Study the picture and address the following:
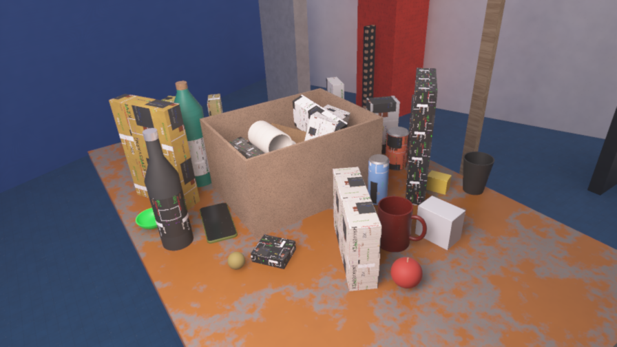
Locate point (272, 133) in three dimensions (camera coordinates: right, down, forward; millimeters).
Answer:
(-90, -100, 1033)

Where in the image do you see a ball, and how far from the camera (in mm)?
[236, 260], 922 mm

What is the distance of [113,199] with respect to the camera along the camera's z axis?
122.1 centimetres

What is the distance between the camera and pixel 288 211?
1059mm

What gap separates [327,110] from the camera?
44.68 inches

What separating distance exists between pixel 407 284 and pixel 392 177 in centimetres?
46.5

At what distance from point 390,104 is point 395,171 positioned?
21.2 centimetres

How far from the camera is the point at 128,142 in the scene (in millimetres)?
1135

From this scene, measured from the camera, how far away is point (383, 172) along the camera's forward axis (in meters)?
1.081

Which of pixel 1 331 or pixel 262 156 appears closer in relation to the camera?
pixel 262 156

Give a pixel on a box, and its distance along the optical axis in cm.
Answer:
[273,251], 95.1 cm

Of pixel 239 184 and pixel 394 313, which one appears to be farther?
pixel 239 184

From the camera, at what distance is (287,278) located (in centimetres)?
91.4

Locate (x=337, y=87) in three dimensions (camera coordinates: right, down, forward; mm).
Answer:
(102, -309, 1488)

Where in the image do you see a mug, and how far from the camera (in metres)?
(397, 224), 0.929 metres

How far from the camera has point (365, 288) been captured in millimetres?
873

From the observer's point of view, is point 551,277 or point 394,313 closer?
point 394,313

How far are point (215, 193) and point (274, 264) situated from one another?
0.374m

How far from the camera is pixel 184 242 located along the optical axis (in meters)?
1.010

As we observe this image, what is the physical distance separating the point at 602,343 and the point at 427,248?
36.2 cm

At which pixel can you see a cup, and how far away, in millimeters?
[476,172], 1114 millimeters
